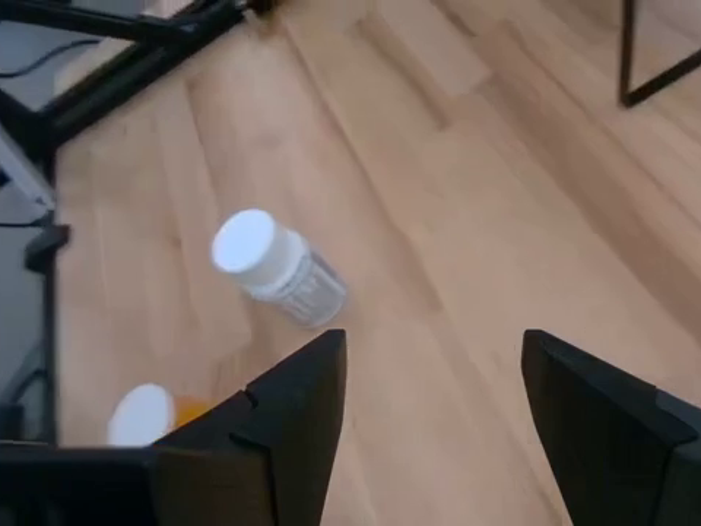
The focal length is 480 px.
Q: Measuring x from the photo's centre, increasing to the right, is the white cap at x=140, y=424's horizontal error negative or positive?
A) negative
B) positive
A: A)
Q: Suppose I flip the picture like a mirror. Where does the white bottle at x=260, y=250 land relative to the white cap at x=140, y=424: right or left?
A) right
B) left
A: B)
